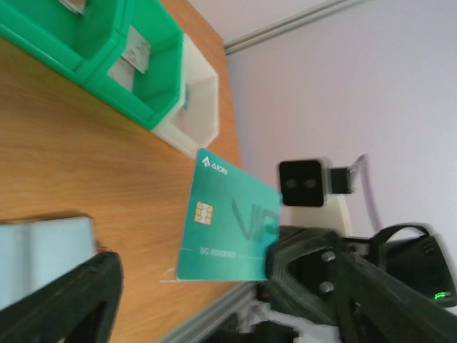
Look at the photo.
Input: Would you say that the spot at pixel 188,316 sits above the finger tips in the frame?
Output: No
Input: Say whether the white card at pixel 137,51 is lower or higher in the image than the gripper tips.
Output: Higher
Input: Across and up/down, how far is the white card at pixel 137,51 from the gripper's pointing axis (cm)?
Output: 15.0cm to the left; 4.7cm up
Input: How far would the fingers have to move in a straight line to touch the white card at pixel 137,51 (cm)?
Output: About 44.1cm
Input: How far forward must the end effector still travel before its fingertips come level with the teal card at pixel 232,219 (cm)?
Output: About 4.1cm
